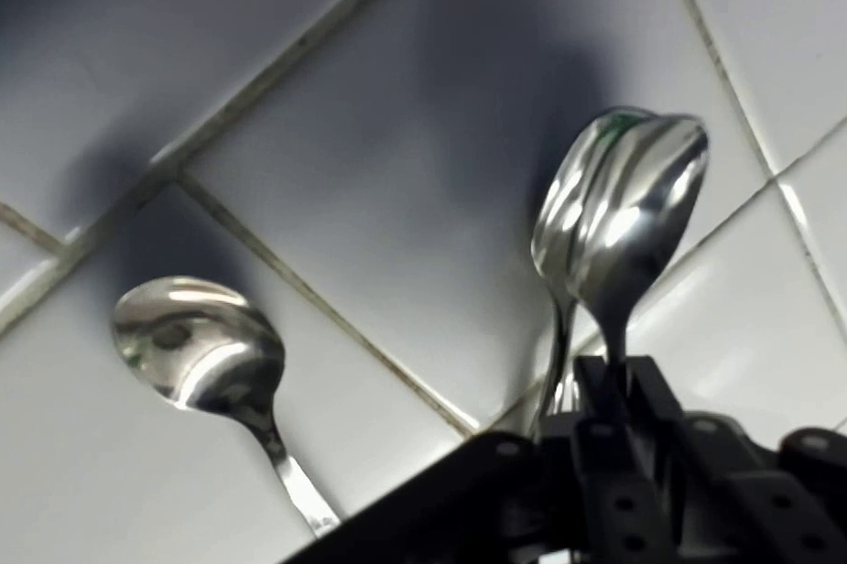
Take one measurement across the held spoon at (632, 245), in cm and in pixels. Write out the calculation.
Real size: about 2.2 cm
Edges: (579, 226), (671, 259)
Apparent size = sqrt((671 - 579)^2 + (259 - 226)^2) = 98 px
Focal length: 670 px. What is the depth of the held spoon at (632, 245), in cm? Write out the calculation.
Distance = focal length * real size / apparent size = 670 * 2.2 / 98 = 15.0 cm
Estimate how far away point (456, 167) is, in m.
0.155
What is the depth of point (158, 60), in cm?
12.4
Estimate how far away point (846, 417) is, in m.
0.255
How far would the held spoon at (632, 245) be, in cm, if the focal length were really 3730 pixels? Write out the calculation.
Distance = focal length * real size / apparent size = 3730 * 2.2 / 98 = 83.7 cm
